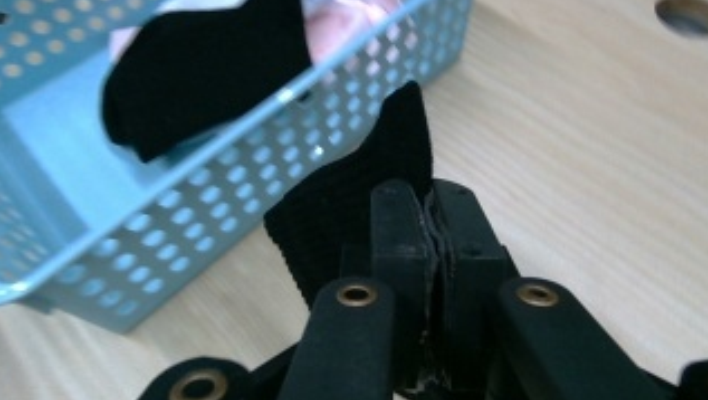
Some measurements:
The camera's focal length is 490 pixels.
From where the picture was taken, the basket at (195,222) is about 225 mm away.
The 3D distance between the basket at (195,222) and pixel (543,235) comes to 178 mm.
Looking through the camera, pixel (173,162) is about 298 mm away.
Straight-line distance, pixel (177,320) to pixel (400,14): 187 mm.
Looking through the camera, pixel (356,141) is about 291 mm away.
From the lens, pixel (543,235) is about 258 mm away.
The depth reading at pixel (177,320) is 249 mm.
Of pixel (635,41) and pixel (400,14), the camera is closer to pixel (400,14).
